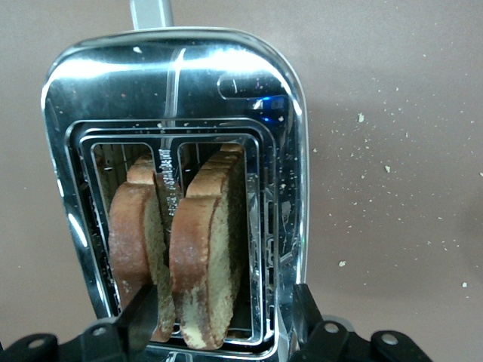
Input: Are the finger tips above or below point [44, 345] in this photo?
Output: The finger tips appear above point [44, 345] in the photo.
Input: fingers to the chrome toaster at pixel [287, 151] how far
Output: It's 0.087 m.
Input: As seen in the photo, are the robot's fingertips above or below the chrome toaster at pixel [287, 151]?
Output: In the photo, the robot's fingertips are below the chrome toaster at pixel [287, 151].
